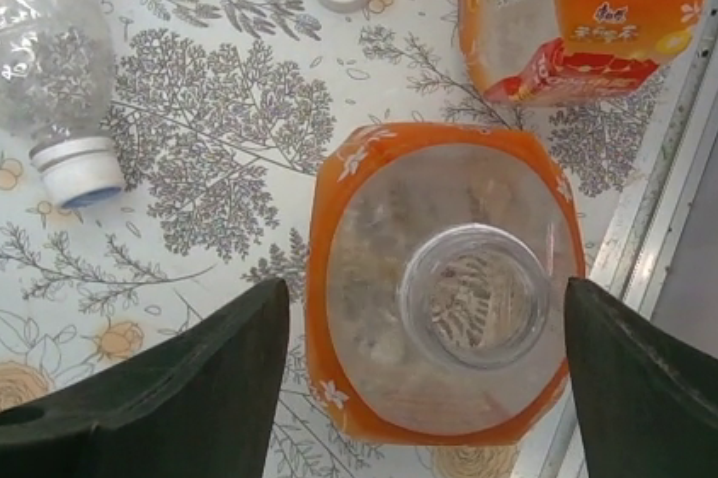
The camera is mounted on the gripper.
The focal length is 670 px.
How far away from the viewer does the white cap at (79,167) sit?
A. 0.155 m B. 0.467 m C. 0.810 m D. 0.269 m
D
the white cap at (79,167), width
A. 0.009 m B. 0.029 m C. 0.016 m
B
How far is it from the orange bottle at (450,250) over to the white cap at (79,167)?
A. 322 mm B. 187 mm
B
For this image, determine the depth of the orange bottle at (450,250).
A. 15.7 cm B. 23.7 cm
A
